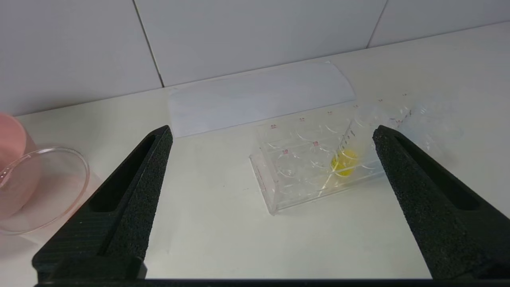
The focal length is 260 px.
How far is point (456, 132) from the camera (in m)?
0.394
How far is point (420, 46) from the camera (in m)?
0.519
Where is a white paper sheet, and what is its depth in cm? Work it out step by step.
Location: (220, 104)
Edge pixels: (170, 114), (344, 77)
Size in pixels = sqrt((344 - 170)^2 + (114 - 77)^2) = 178 px
Actual size: about 30.4 cm
Depth = focal length * actual size / size in pixels = 260 * 30.4 / 178 = 44.4 cm
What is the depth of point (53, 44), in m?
0.329
